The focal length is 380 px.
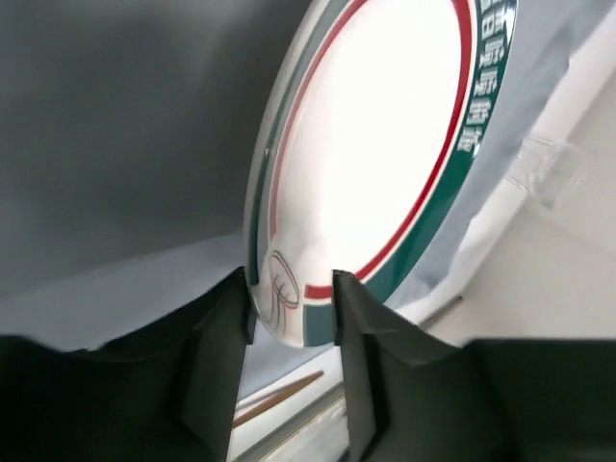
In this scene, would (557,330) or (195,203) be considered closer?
(195,203)

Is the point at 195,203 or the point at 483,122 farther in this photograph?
the point at 483,122

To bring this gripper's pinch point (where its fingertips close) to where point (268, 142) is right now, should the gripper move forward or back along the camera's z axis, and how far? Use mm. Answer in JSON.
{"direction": "back", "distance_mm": 47}

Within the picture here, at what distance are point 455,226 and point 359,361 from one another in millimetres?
310

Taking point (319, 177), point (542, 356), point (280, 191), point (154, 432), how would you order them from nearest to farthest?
point (542, 356) < point (154, 432) < point (280, 191) < point (319, 177)

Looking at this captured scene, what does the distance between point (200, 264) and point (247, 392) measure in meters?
0.121

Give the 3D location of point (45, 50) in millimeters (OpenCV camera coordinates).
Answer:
(-57, -40, 82)

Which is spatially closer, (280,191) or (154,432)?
(154,432)

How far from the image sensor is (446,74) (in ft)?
0.615

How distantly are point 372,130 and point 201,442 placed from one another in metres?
0.136

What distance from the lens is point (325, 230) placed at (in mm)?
173

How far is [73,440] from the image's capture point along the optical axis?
1.76 inches

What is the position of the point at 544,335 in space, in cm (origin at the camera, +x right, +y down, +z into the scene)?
(46.2, 19.7, 73.2)

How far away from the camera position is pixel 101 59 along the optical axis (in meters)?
0.090

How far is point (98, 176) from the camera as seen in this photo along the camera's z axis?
0.105 m

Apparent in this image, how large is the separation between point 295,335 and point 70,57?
119 mm

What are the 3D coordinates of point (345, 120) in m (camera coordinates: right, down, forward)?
(0.015, -0.045, 0.151)

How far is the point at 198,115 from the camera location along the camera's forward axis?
0.378ft

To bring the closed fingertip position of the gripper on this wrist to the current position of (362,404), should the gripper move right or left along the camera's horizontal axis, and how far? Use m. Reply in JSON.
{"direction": "right", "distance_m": 0.017}

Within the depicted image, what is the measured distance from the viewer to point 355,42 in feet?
0.436

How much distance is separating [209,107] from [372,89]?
7.1 centimetres

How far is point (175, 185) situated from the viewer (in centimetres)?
12.4

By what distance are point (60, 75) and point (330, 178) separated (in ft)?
0.334

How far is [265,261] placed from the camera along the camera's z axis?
128 millimetres

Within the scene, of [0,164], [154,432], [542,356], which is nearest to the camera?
[542,356]

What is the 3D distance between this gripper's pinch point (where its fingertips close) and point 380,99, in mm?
84

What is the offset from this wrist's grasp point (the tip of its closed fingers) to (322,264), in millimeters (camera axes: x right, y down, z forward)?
(13, -3, 25)
